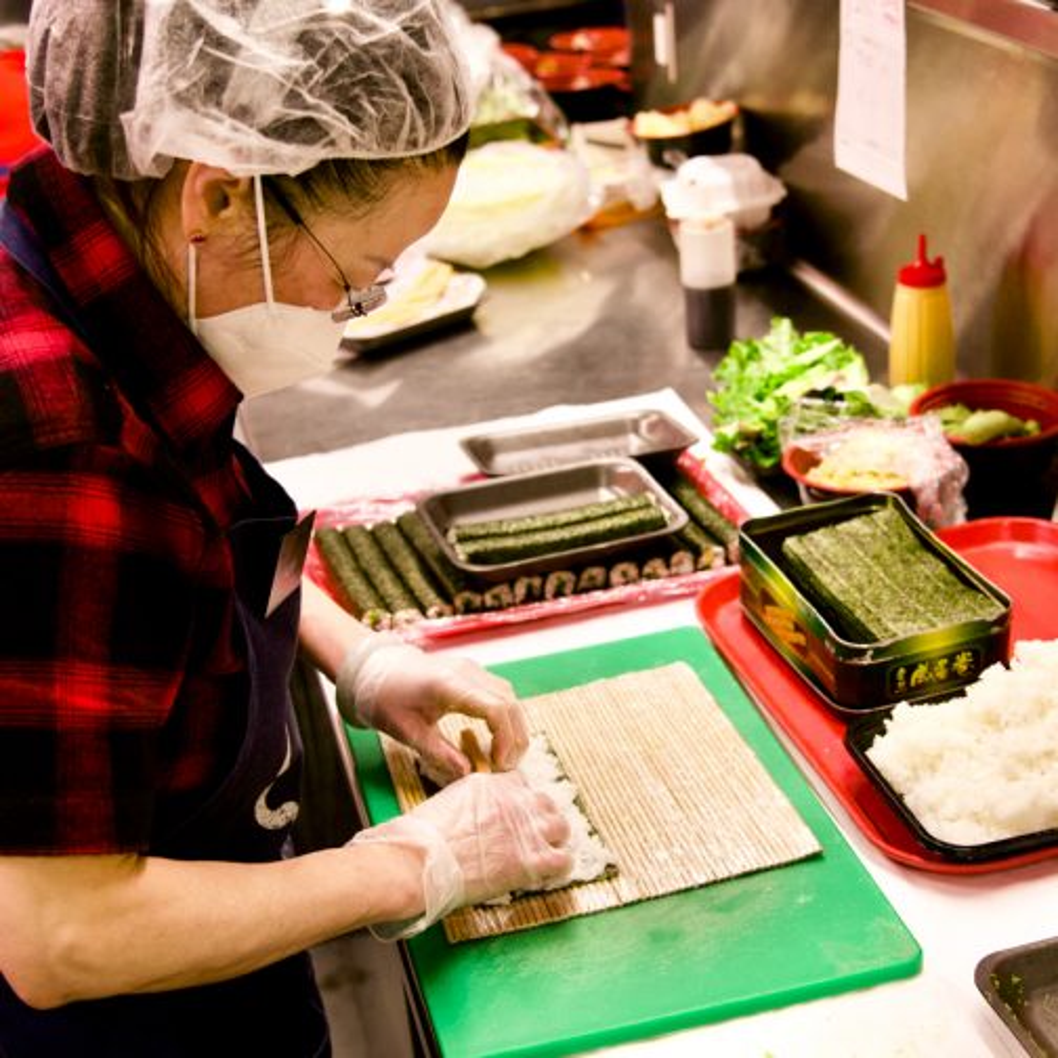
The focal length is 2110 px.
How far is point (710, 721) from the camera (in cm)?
161.3
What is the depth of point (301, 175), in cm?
128.0
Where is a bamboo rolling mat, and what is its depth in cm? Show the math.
Position in the image: (639, 796)
Opposite edges: (404, 809), (777, 788)
Span in the image = sqrt((777 - 404)**2 + (809 - 788)**2) = 374 px
Actual span ~ 27.4 cm
Depth = focal length * actual span / span in the image = 2110 * 27.4 / 374 = 154.6 cm
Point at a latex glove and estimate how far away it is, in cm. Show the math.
Position in the image: (477, 844)
Opposite edges: (372, 928), (561, 815)
Span in the image = sqrt((561 - 372)**2 + (928 - 815)**2) = 220 px
Actual span ~ 15.2 cm
Depth = focal length * actual span / span in the image = 2110 * 15.2 / 220 = 145.8 cm
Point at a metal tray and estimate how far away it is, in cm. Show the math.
Position in the image: (544, 502)
Opposite edges: (427, 523), (670, 496)
Span in the image = sqrt((670 - 427)**2 + (523 - 496)**2) = 244 px
Actual span ~ 22.9 cm
Depth = focal length * actual span / span in the image = 2110 * 22.9 / 244 = 198.0 cm
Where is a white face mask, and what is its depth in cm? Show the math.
Position in the image: (265, 332)
Opposite edges: (187, 246), (307, 376)
Span in the image = sqrt((307 - 187)**2 + (376 - 246)**2) = 177 px
Actual span ~ 11.5 cm
Depth = focal length * actual span / span in the image = 2110 * 11.5 / 177 = 137.1 cm
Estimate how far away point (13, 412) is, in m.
1.203
